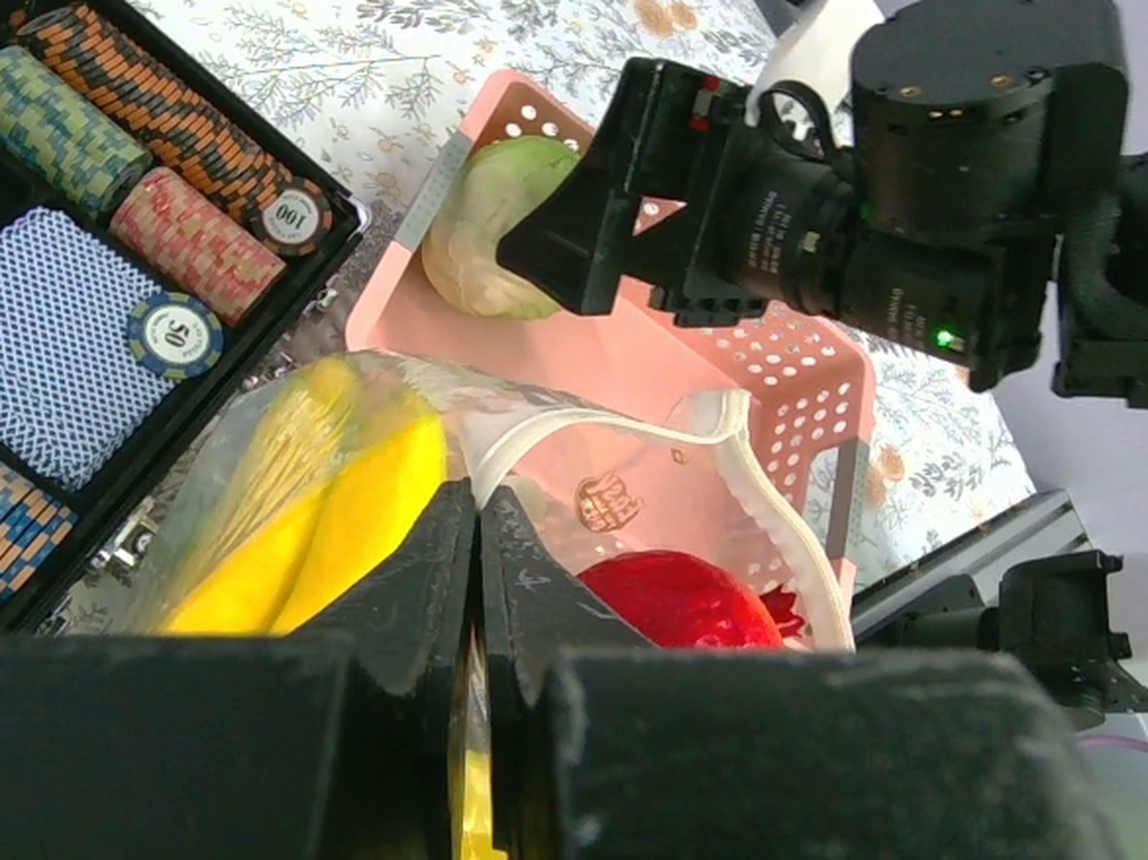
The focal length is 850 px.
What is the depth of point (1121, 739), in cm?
63.9
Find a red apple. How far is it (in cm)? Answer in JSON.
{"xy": [683, 603], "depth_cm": 23.7}
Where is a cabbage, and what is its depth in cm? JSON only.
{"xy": [517, 171], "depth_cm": 40.0}
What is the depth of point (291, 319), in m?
0.38
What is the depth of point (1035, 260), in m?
0.27
